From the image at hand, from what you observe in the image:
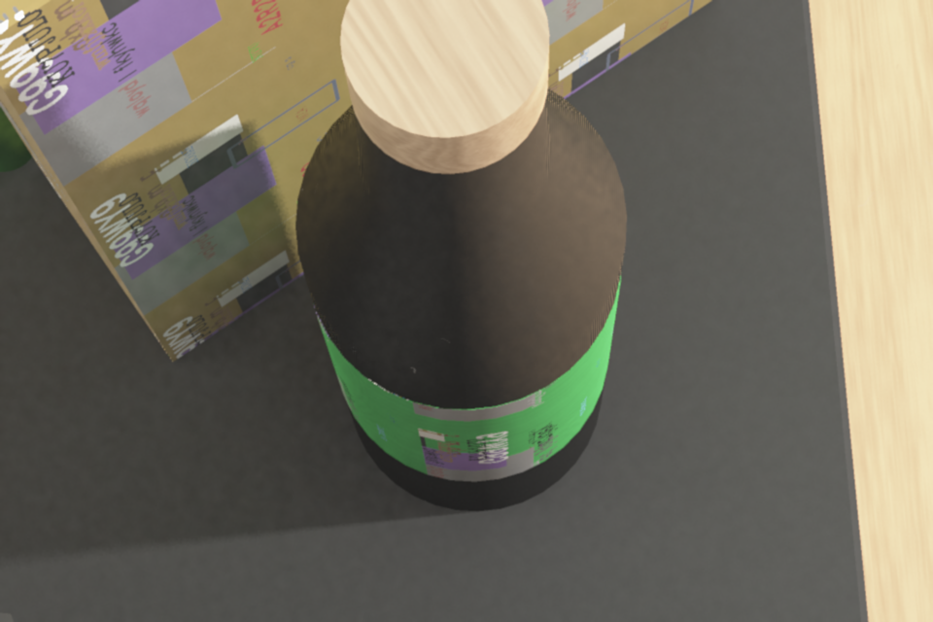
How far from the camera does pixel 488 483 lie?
1.734ft

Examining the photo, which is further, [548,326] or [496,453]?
[496,453]

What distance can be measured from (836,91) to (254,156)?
0.790m

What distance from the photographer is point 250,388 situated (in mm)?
571

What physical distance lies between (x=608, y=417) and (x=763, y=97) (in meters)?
0.088

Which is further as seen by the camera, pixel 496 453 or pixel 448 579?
pixel 448 579

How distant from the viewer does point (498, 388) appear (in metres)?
0.437

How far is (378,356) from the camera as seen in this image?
0.429 meters

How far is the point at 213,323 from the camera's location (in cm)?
56.5

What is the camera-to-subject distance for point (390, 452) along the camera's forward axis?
1.713 feet

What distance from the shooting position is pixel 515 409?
45.9 cm

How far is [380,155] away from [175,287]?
6.60 inches

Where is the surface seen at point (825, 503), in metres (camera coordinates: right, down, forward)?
(0.084, 0.045, 0.561)

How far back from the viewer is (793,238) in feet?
1.893

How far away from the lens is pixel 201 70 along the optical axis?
42.9cm

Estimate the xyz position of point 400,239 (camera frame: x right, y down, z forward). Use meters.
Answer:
(-0.011, -0.012, 0.397)

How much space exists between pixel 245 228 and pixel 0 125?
0.075 meters

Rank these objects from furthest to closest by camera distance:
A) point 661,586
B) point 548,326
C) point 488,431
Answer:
point 661,586 > point 488,431 > point 548,326

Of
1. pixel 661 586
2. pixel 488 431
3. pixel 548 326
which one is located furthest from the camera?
pixel 661 586

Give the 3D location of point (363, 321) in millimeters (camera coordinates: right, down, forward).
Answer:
(-18, 2, 423)

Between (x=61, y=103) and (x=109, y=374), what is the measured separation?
17.7 cm

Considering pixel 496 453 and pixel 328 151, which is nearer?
pixel 328 151

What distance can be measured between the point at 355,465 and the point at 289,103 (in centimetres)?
12.2
